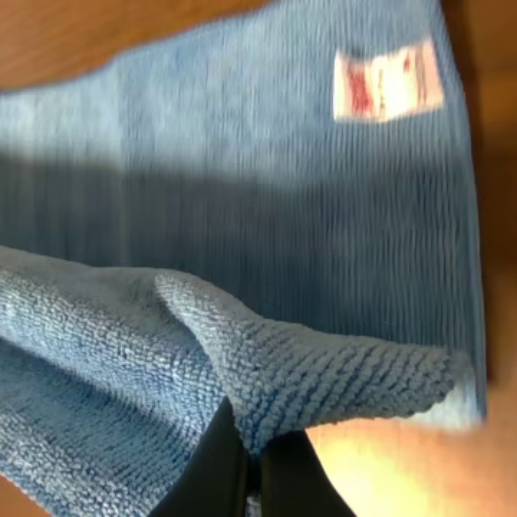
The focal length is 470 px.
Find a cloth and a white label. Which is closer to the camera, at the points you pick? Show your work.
Cloth: at (223, 230), depth ≈ 18.8 cm
White label: at (387, 86), depth ≈ 15.7 cm
Depths: 15.7 < 18.8
Closer to the camera: white label
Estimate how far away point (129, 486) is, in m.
0.128
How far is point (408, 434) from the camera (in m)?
0.153
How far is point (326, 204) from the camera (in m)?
0.167
